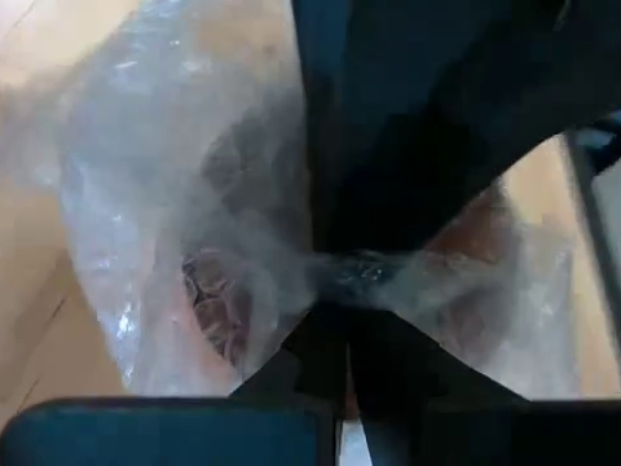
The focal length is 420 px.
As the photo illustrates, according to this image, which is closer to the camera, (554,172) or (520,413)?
(520,413)

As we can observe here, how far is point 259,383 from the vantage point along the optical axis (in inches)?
2.40

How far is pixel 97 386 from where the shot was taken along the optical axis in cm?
19.6

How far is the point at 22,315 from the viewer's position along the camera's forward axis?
0.20m

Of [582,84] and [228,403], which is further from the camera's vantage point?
[582,84]

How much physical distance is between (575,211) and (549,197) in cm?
2.1

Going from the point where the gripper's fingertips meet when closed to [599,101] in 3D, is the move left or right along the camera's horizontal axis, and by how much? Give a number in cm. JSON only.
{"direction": "right", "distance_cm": 3.1}

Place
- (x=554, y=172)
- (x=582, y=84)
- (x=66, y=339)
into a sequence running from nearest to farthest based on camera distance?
(x=582, y=84) → (x=66, y=339) → (x=554, y=172)

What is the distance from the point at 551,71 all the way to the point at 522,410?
0.173ft

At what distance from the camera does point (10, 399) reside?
0.18 meters

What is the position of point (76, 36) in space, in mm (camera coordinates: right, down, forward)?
(-173, -145, 306)

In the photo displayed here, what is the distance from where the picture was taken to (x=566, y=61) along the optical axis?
0.201ft

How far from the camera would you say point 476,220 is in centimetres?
11.6

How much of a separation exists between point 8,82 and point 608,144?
636 mm

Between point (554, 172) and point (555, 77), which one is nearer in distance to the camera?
point (555, 77)

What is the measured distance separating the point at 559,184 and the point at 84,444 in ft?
1.21

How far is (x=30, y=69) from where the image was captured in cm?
27.9

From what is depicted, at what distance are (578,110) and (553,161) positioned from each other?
1.051ft

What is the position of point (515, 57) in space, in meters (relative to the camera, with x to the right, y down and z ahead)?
(0.035, -0.030, 0.071)

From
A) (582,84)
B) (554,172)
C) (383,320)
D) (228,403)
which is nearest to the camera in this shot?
(228,403)

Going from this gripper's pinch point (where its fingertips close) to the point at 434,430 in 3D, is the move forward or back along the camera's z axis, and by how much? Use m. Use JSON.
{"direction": "back", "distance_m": 0.057}

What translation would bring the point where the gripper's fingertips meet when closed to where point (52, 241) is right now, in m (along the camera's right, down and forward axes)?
(-0.151, -0.016, 0.118)

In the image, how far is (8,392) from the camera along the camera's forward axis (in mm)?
186

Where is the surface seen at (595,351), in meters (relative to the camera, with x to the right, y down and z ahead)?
(0.177, 0.074, 0.258)

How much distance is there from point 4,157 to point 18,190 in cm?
2.4

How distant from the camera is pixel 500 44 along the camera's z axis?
74 mm

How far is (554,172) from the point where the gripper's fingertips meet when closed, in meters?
0.30
